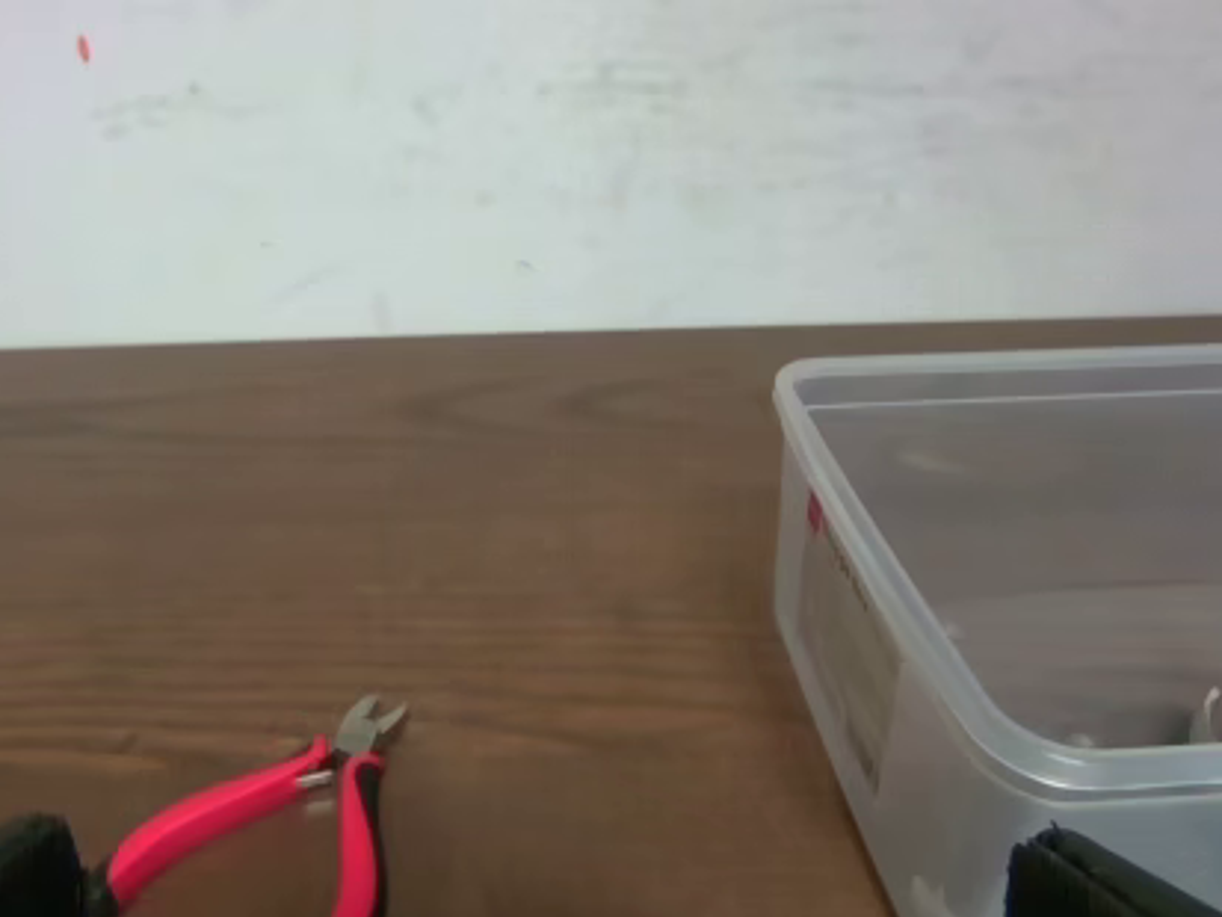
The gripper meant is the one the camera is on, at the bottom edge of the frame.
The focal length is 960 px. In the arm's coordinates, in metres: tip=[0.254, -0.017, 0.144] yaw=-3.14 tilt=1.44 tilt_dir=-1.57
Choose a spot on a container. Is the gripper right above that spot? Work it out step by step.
Container: pixel (1131, 551)
Spot straight below the gripper: below the picture
Error right in the picture: about 0.235 m
Error up in the picture: about 0.262 m
Picture right, in the arm's axes = (cos(yaw), sin(yaw)) = (cos(-3.14), sin(-3.14)) = (-1.000, -0.002)
Picture up, in the arm's axes = (-sin(yaw), cos(yaw)) = (0.002, -1.000)
Move = error right * picture right + error up * picture up = 0.235 * (-1.000, -0.002) + 0.262 * (0.002, -1.000) = (-0.234, -0.262) m
Goal = tip + move = (0.254, -0.017) + (-0.234, -0.262) = (0.020, -0.279) m
Distance to move = sqrt((-0.234)^2 + (-0.262)^2) = 0.351 m
Lined up (within 0.02 m)? 0.351 >= 0.02, so no
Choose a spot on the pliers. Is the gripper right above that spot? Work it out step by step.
Pliers: pixel (344, 764)
Spot straight below the gripper: below the picture
Error right in the picture: about -0.067 m
Error up in the picture: about 0.154 m
Picture right, in the arm's axes = (cos(yaw), sin(yaw)) = (cos(-3.14), sin(-3.14)) = (-1.000, -0.002)
Picture up, in the arm's axes = (-sin(yaw), cos(yaw)) = (0.002, -1.000)
Move = error right * picture right + error up * picture up = -0.067 * (-1.000, -0.002) + 0.154 * (0.002, -1.000) = (0.067, -0.154) m
Goal = tip + move = (0.254, -0.017) + (0.067, -0.154) = (0.321, -0.171) m
Distance to move = sqrt(0.067^2 + (-0.154)^2) = 0.168 m
Lined up (within 0.02 m)? 0.168 >= 0.02, so no
